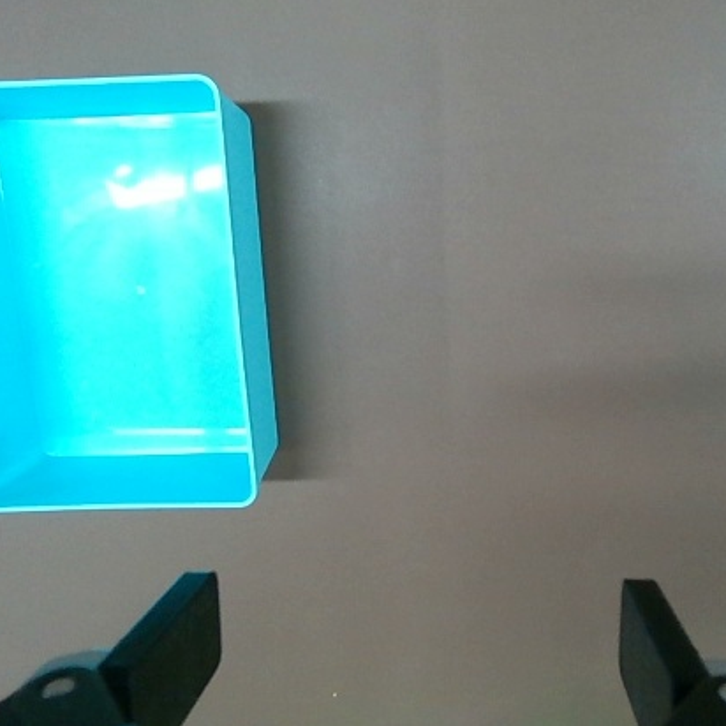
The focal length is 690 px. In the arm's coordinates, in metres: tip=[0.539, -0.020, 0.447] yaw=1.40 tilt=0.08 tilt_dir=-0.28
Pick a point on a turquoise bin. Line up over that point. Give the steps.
Turquoise bin: at (252, 302)
Where the gripper would land: (456, 346)
Error right in the picture ≈ -0.165 m
Error up in the picture ≈ 0.047 m
Picture right, in the arm's axes = (cos(yaw), sin(yaw)) = (cos(1.40), sin(1.40)) = (0.170, 0.985)
Picture up, in the arm's axes = (-sin(yaw), cos(yaw)) = (-0.985, 0.170)
Move = error right * picture right + error up * picture up = -0.165 * (0.170, 0.985) + 0.047 * (-0.985, 0.170) = (-0.074, -0.155) m
Target = tip + move = (0.539, -0.020) + (-0.074, -0.155) = (0.465, -0.175) m
Length of the move = sqrt((-0.074)^2 + (-0.155)^2) = 0.172 m
Lined up before moving (within 0.02 m)? 0.172 >= 0.02, so no
